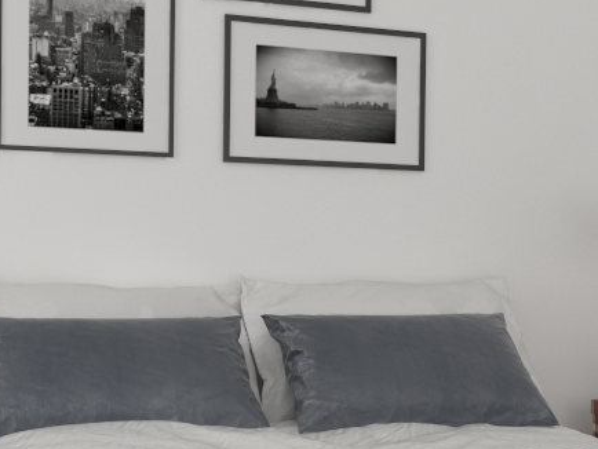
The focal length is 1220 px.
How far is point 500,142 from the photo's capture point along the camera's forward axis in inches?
174

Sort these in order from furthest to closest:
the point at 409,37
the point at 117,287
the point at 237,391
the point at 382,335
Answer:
the point at 409,37 → the point at 117,287 → the point at 382,335 → the point at 237,391

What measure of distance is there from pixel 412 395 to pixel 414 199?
3.19ft

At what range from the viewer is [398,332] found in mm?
3700

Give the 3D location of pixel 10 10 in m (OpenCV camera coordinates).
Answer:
(-0.88, -0.66, 3.90)

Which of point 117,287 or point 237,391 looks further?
point 117,287

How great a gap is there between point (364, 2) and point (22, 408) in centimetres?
187

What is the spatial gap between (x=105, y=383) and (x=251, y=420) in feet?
1.34

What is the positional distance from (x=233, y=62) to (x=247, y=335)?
0.90m

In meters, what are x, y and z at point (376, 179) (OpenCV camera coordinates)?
(0.27, -0.16, 4.26)

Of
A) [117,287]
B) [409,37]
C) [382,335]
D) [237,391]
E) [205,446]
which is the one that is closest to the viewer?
[205,446]

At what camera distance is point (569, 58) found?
4503mm

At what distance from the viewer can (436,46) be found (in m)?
4.34

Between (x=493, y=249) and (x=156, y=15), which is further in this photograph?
(x=493, y=249)

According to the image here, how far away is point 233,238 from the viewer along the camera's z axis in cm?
410

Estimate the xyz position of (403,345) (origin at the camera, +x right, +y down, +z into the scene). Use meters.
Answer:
(0.31, 0.36, 3.65)

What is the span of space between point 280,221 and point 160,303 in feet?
1.92

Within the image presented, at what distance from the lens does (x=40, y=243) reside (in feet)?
12.8

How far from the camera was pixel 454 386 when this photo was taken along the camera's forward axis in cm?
358

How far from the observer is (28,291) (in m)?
3.66

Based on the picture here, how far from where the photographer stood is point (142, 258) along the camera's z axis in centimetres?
401

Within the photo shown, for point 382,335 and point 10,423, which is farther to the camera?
point 382,335

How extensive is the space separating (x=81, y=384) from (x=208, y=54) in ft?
4.27
